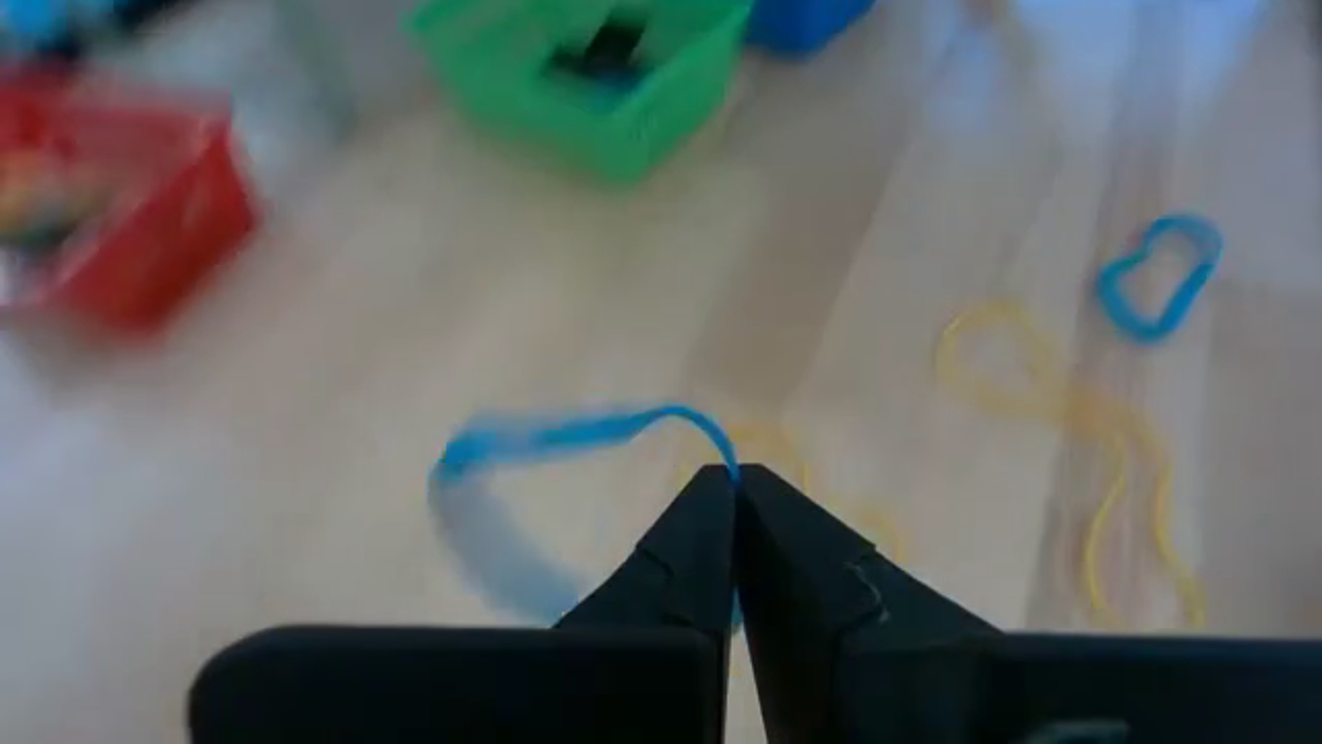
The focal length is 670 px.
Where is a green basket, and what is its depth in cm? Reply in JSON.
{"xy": [492, 40], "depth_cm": 37.9}
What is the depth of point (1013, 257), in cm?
29.9
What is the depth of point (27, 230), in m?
0.31
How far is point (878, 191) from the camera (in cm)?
32.9
